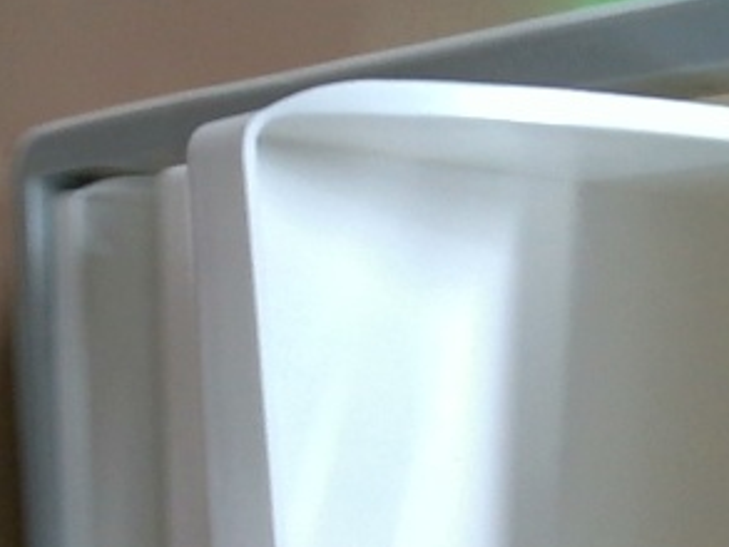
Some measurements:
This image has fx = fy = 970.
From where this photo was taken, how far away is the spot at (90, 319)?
It's roughly 10.5 inches from the lens.
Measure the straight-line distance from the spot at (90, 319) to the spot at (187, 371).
About 4.0 inches, straight-line.
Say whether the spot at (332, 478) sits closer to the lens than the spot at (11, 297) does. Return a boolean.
True
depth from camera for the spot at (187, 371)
Estimated at 6.9 inches.
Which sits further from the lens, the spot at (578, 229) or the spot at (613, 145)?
The spot at (578, 229) is further.
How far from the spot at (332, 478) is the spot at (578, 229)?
Straight line: 2.8 inches.
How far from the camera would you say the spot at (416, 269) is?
7.1 inches.
